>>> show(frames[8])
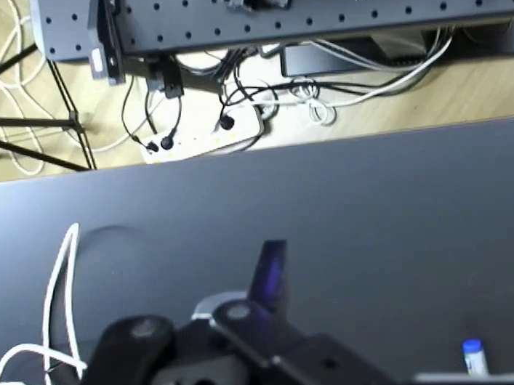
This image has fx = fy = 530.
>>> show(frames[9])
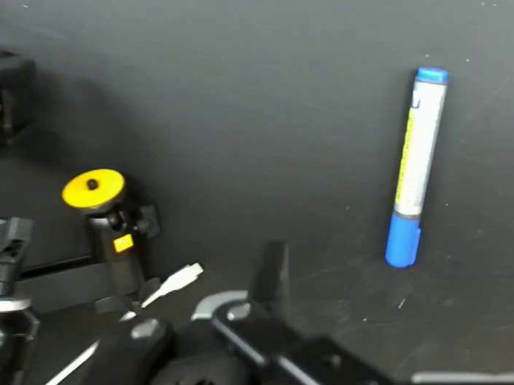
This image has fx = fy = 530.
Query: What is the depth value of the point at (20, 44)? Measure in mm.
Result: 348 mm
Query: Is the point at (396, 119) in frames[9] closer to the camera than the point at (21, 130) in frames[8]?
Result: Yep
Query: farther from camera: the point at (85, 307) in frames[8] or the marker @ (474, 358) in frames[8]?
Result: The point at (85, 307) in frames[8]
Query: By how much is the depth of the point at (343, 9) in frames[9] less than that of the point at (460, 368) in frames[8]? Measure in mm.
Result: 185 mm
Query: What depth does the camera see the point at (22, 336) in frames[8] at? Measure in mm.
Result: 655 mm
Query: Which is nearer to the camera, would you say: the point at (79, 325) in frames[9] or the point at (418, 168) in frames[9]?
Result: The point at (418, 168) in frames[9]
